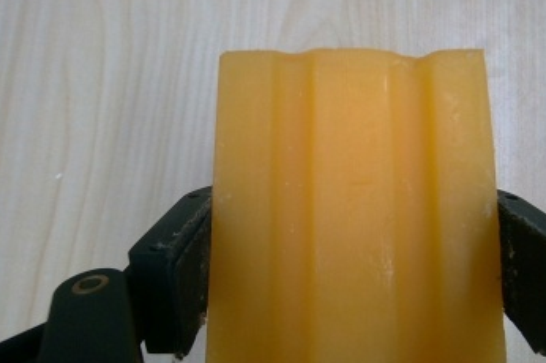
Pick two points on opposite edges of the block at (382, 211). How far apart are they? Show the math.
Actual size ≈ 6.8 cm
Edge pixels: (212, 211), (497, 211)
Apparent size = 497 − 212 = 285 px
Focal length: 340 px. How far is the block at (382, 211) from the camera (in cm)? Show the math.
Distance from the camera = focal length × actual size ÷ apparent size = 340 × 6.8 ÷ 285 = 8.1 cm
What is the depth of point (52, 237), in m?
0.175
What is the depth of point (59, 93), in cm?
18.6
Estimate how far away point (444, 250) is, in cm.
7.8
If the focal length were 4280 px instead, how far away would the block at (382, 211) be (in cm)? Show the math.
Distance from the camera = focal length × actual size ÷ apparent size = 4280 × 6.8 ÷ 285 = 102.1 cm
